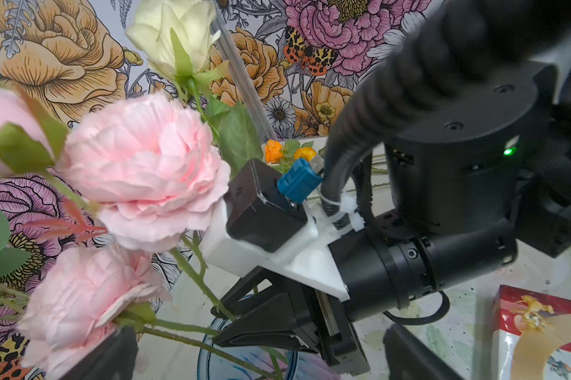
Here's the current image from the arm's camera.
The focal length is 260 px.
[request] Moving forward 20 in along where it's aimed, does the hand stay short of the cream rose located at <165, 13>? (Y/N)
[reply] N
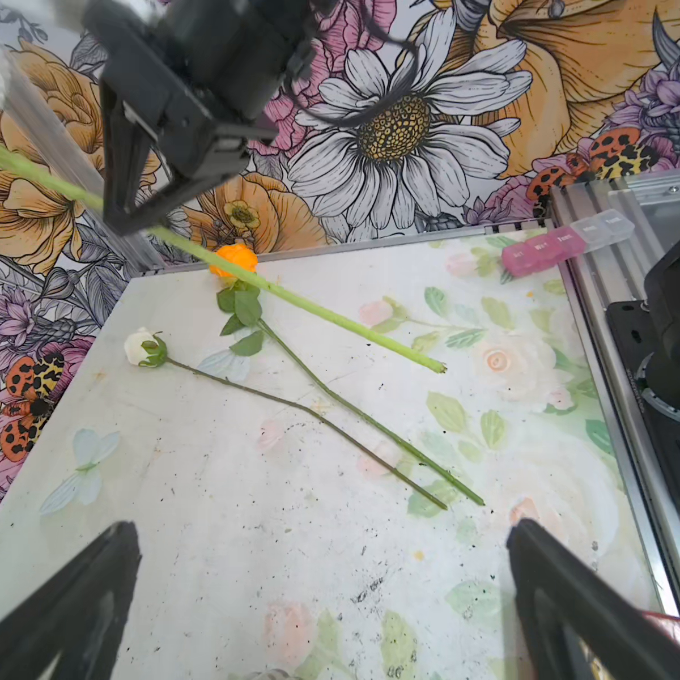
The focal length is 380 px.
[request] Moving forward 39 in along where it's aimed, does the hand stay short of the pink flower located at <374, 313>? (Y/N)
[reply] N
